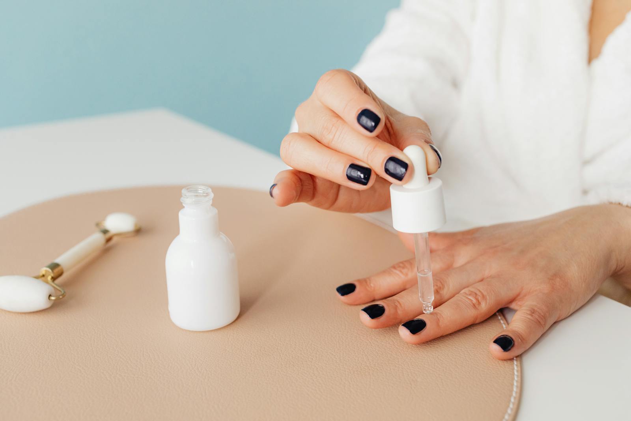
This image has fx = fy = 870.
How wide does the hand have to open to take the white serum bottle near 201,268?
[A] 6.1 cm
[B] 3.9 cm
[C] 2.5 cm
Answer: [B] 3.9 cm
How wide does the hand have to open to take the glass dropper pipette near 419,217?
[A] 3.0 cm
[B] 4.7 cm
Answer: [A] 3.0 cm
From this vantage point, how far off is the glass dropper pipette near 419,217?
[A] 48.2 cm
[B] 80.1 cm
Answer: [A] 48.2 cm
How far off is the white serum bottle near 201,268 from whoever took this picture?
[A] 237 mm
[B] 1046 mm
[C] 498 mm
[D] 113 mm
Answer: [C] 498 mm
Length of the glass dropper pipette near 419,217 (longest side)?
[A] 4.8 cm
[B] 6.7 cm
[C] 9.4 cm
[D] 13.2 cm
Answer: [C] 9.4 cm
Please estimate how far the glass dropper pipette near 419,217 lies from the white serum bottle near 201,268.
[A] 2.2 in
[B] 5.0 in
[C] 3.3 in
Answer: [B] 5.0 in
